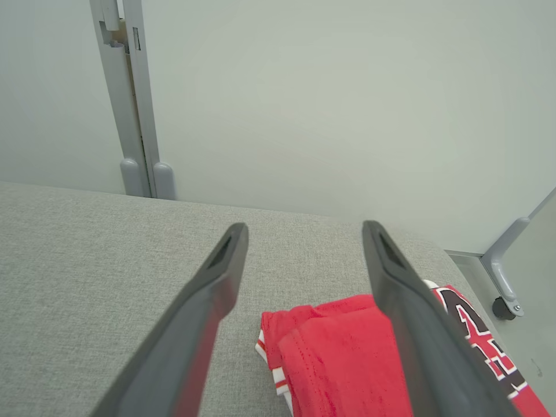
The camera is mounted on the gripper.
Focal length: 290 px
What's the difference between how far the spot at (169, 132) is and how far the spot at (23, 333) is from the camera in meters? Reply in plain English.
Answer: Estimated 0.375 meters.
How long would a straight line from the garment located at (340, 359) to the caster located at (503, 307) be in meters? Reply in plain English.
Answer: They're about 0.958 meters apart.
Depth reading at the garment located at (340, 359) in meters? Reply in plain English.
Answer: Looks like 0.178 meters.
